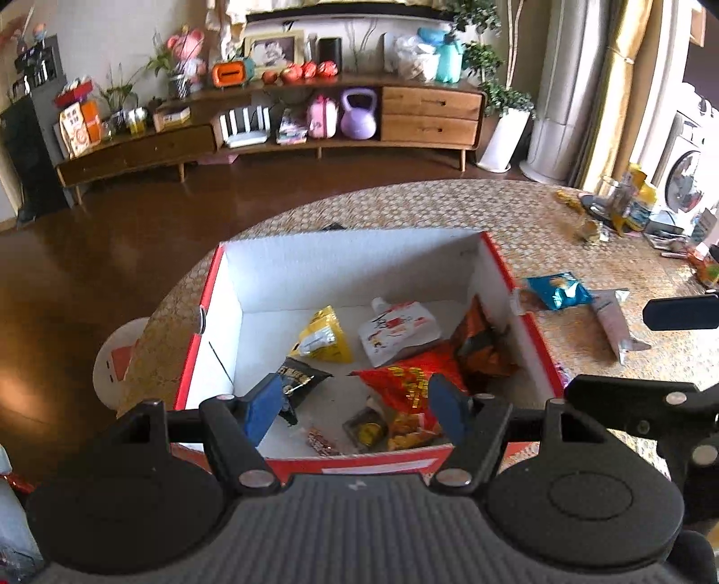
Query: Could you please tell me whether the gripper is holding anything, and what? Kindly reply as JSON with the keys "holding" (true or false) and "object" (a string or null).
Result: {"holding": false, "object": null}
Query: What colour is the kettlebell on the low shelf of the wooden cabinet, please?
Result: Purple
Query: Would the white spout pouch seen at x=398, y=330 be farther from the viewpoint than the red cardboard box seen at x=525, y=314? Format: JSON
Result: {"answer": true}
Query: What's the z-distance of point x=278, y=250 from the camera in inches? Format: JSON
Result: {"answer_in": 12.9}
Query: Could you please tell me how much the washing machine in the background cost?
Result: I'm afraid the photo can't show what the washing machine cost.
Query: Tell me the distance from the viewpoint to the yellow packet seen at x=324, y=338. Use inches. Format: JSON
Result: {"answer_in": 12.9}
